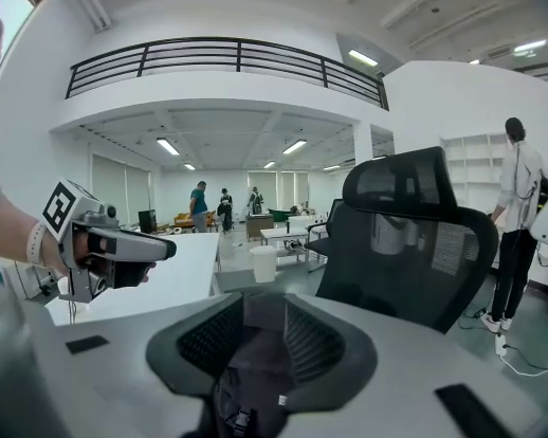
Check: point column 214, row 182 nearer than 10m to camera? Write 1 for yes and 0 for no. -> 1
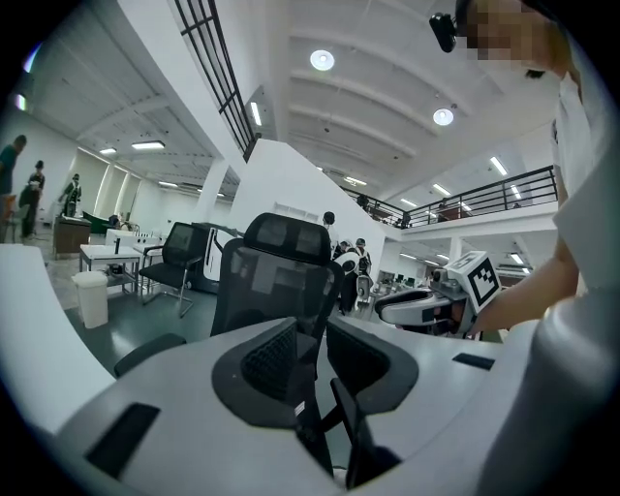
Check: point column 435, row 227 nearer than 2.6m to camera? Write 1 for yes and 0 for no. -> 0
